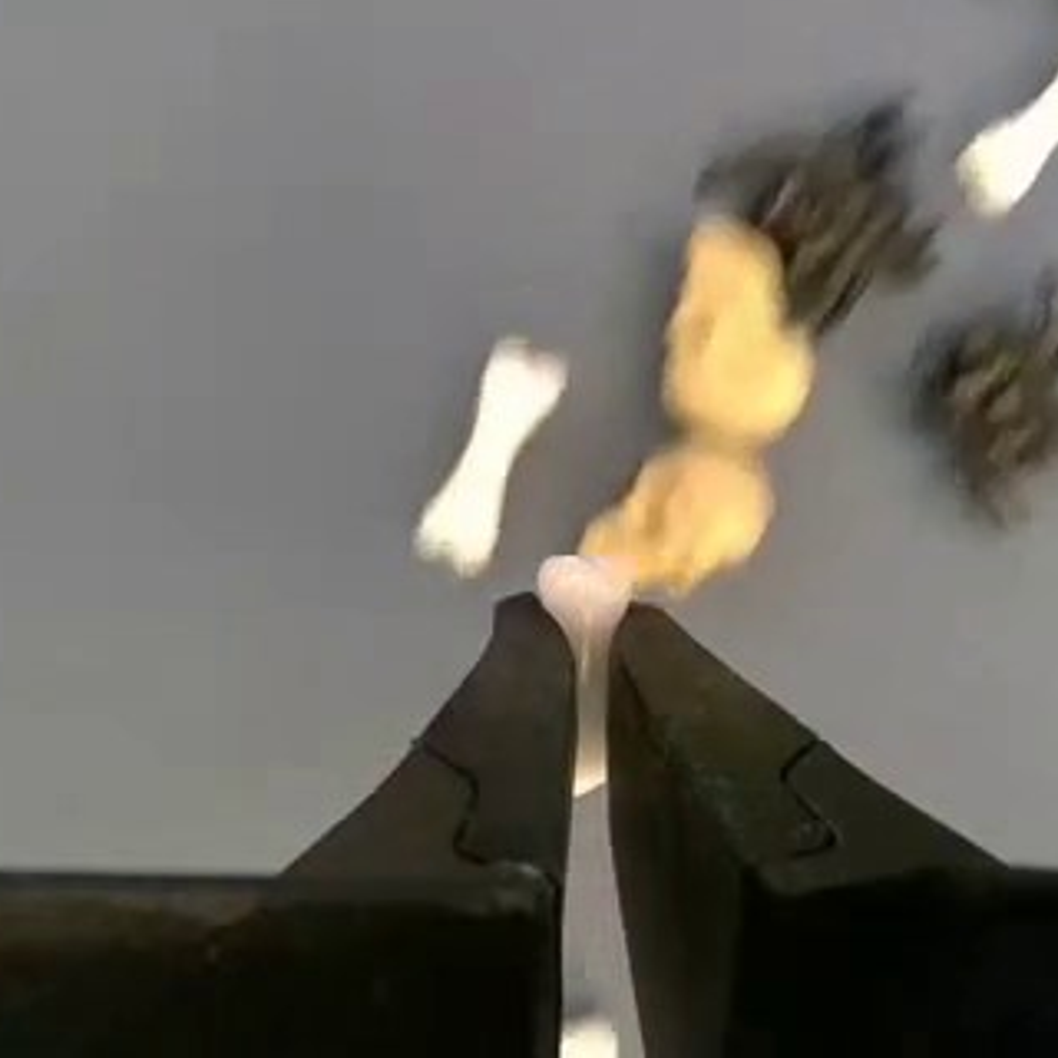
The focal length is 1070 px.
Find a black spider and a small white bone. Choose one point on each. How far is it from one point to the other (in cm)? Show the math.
Black spider: pixel (1010, 424), depth ≈ 14.2 cm
Small white bone: pixel (527, 375), depth ≈ 12.5 cm
Offset across the image ≈ 6.6 cm
Depth offset = 14.2 - 12.5 = 1.7 cm
Straight-line distance = √(offset across the image² + depth offset²) = √(6.6² + 1.7²) = 6.8 cm
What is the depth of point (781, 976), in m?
0.050
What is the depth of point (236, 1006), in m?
0.036
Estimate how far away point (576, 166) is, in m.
0.126
